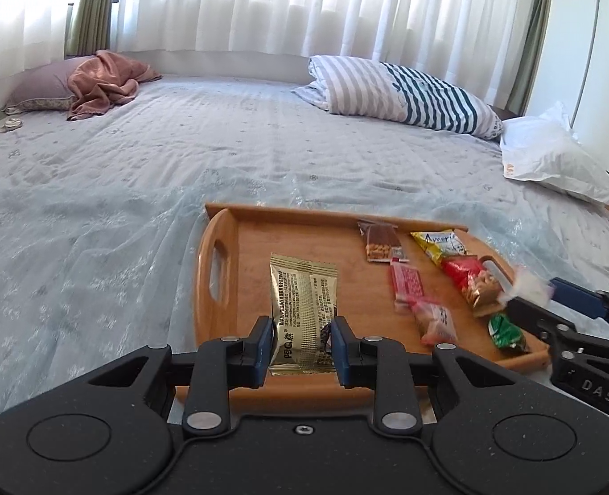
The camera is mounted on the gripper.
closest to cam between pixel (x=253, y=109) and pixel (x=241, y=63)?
pixel (x=253, y=109)
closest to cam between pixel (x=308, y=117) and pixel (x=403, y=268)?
pixel (x=403, y=268)
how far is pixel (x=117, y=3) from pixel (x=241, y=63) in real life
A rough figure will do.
717 mm
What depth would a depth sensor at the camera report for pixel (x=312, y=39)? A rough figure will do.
1331 mm
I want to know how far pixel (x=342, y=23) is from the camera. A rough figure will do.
1306 mm
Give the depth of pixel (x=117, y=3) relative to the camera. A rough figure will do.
1055 mm
